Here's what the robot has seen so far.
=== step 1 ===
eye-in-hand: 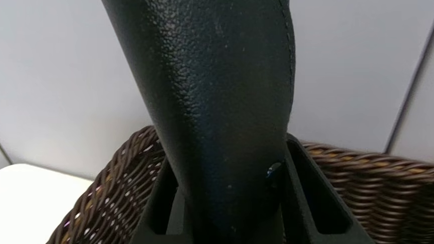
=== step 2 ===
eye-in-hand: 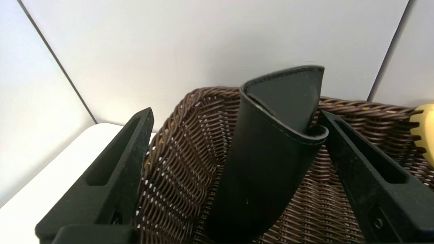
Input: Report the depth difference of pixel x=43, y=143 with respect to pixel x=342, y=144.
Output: 237 mm
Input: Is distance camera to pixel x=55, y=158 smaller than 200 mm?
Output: no
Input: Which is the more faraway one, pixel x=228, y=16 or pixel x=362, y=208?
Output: pixel x=228, y=16
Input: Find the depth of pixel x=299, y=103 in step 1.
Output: 215 mm
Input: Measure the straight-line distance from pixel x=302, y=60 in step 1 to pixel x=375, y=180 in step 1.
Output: 93 mm
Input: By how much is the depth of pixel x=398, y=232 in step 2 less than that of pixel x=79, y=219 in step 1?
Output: 120 mm
